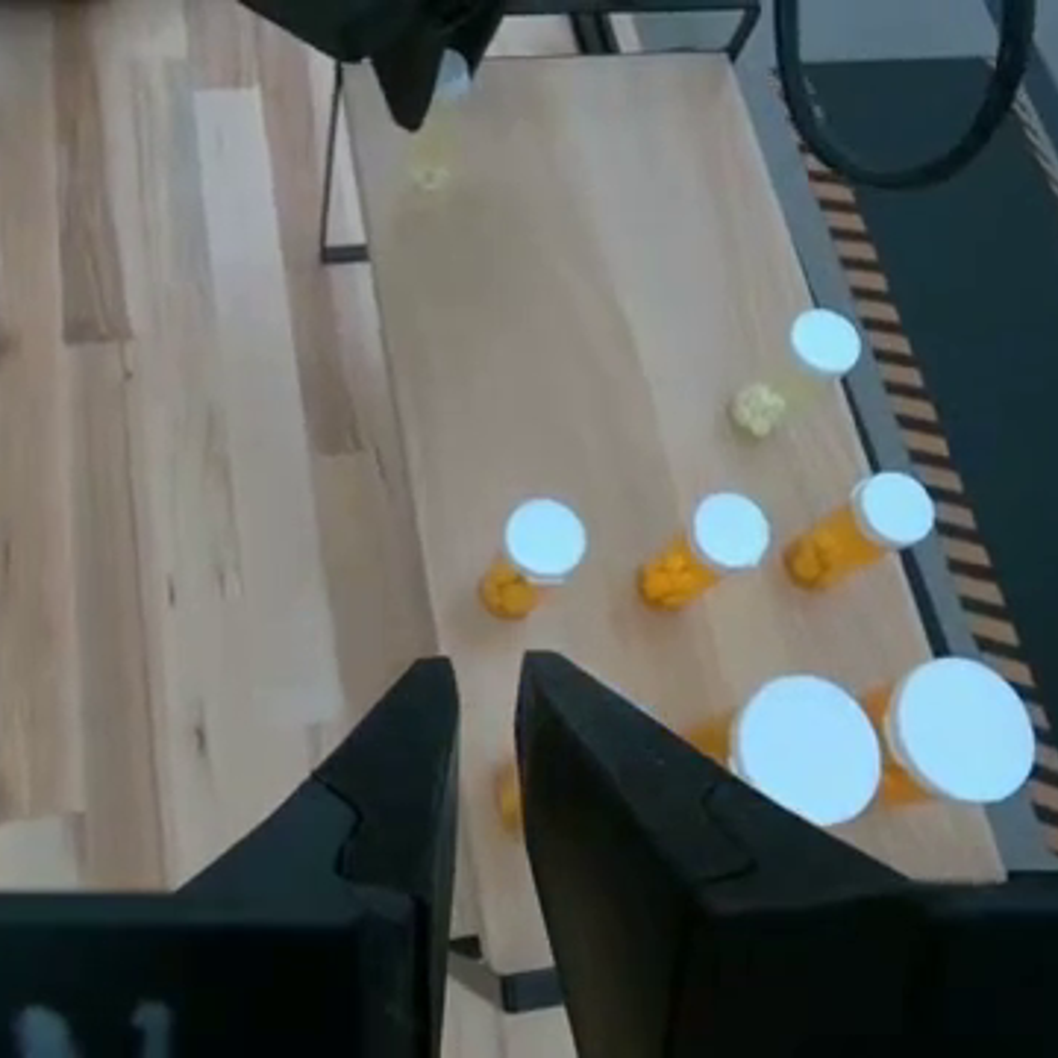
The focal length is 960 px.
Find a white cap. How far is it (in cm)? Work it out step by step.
Location: (806, 747)
Endpoints: (748, 705), (875, 790)
Size in pixels = √((875 - 748)² + (790 - 705)²) = 153 px
Real size ≈ 4.4 cm
Depth = focal length × real size / size in pixels = 960 × 4.4 / 153 = 27.6 cm
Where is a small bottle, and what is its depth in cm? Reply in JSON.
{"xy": [877, 524], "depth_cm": 32.4}
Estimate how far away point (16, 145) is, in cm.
59.0
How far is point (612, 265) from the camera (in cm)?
42.5
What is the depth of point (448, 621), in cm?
36.0
